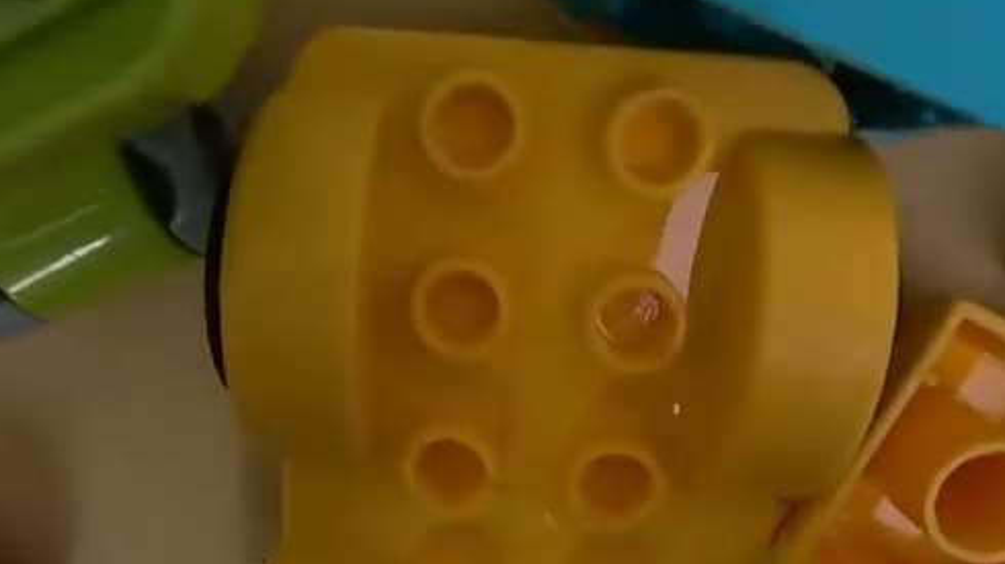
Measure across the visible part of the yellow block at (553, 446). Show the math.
Physical size: about 5.1 cm
Edges: (275, 446), (854, 446)
Apparent size = 854 - 275 = 579 px
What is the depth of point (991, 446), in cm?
7.6
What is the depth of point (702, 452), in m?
0.07
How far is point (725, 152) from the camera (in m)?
0.07
